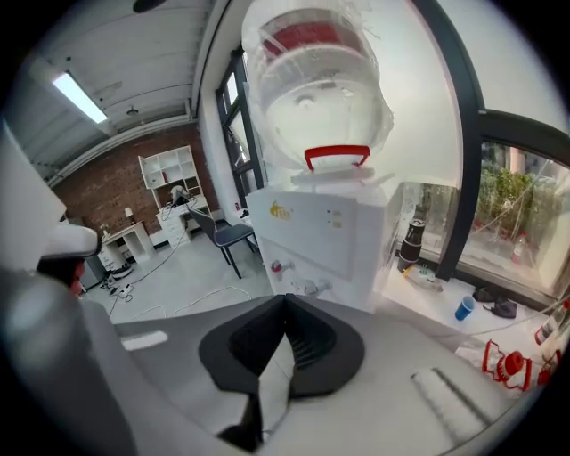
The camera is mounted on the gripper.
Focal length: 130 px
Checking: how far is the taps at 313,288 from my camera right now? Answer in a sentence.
In this image, the depth of the taps at 313,288 is roughly 0.22 metres.
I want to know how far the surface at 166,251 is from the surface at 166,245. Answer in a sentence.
The surface at 166,251 and the surface at 166,245 sit about 0.43 metres from each other.
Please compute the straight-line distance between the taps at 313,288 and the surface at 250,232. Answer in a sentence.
The distance of the taps at 313,288 from the surface at 250,232 is about 1.09 metres.
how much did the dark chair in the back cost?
can't tell from the photo
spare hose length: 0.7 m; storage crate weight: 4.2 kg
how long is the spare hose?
the spare hose is 0.7 m long.
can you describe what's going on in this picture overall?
it's a wide fisheye view of a bright room with a brick wall, a dark chair, white desks and a shelf unit in the back. a big white boxy thing with a red handle on top stands in the middle, and a window on the right looks out on green plants. a black gripper is at the bottom of the view.
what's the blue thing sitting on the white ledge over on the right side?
a blue cup
